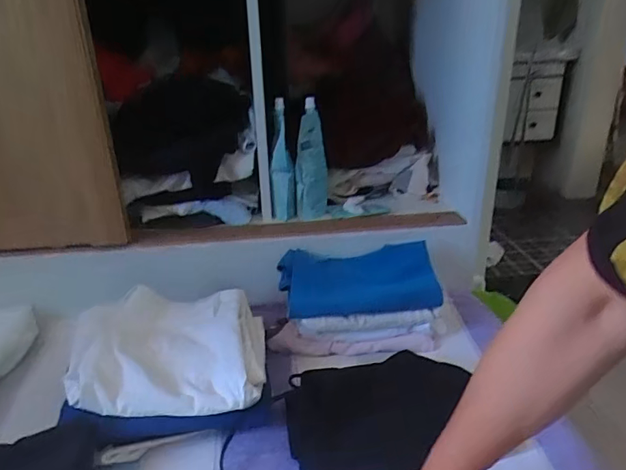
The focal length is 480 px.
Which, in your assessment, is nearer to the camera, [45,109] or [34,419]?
[34,419]

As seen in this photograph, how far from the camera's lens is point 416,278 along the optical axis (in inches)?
31.41

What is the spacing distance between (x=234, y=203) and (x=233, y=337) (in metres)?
0.314

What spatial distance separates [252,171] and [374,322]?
1.166ft

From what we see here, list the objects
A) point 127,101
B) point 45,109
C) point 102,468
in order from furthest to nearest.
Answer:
point 127,101, point 45,109, point 102,468

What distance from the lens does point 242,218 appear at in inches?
36.37

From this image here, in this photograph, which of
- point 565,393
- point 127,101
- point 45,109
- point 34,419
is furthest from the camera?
point 127,101

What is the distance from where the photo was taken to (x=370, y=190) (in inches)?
38.56

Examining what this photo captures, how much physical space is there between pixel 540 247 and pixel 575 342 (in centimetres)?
178.8

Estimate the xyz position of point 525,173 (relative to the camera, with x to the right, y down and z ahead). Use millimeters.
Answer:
(1000, -287, 2272)

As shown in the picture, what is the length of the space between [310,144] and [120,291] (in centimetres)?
43.2

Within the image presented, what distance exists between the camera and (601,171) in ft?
8.233

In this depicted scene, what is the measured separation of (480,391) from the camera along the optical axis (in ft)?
1.335

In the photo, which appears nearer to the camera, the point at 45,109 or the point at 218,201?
the point at 45,109

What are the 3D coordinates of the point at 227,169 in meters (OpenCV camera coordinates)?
(-0.152, -0.116, 0.864)

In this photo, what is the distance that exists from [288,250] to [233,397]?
0.945 feet

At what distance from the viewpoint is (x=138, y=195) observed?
83.7 centimetres

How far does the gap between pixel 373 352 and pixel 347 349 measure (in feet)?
0.139

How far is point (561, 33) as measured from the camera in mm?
2124

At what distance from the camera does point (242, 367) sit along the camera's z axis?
0.624 meters

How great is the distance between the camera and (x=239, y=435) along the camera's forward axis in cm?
62.5

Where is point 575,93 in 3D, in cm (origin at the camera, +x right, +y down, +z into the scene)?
(126.1, -67.8, 232.6)

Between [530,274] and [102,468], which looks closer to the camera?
[102,468]
